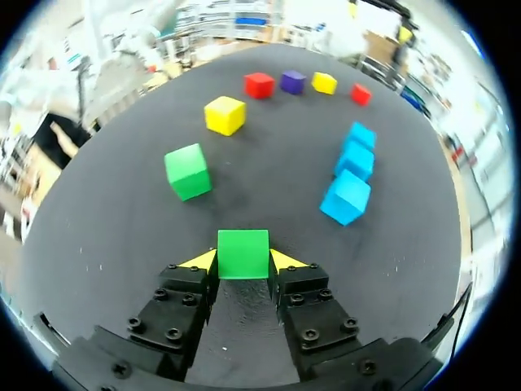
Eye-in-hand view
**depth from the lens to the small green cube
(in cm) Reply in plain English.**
Close to 9.6 centimetres.

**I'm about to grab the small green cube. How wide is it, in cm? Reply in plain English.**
Around 3.0 centimetres across.

